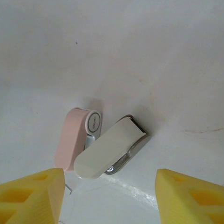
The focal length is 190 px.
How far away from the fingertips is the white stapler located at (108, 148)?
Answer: About 2.2 inches from the white stapler located at (108, 148).
